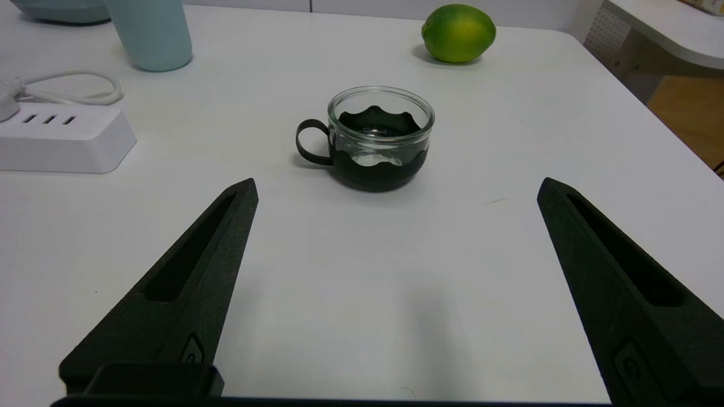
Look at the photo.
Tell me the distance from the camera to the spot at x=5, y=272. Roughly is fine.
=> 21 cm or so.
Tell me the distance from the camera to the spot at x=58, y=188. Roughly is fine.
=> 26 cm or so.
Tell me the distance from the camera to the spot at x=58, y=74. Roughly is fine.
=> 38 cm or so.
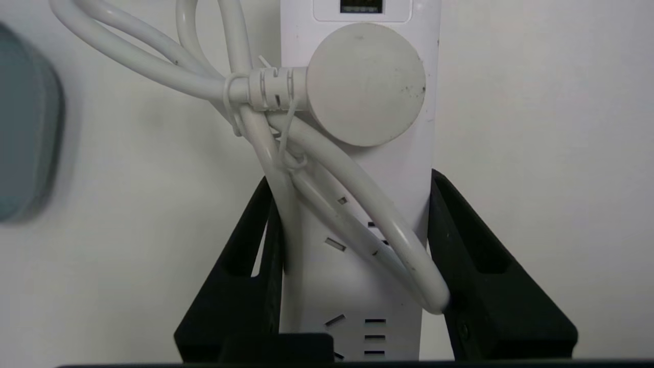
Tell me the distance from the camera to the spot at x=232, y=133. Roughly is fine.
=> 21 cm or so.
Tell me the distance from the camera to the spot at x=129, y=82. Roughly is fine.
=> 22 cm or so.
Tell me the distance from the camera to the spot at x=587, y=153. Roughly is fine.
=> 19 cm or so.
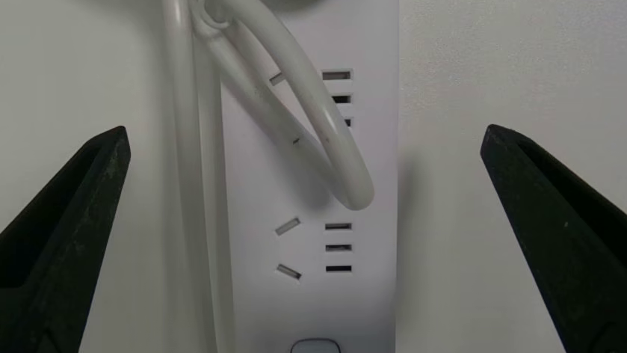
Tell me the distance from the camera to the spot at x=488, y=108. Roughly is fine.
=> 17 cm or so.
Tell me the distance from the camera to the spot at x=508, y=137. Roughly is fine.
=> 12 cm or so.
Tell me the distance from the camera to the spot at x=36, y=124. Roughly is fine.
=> 16 cm or so.
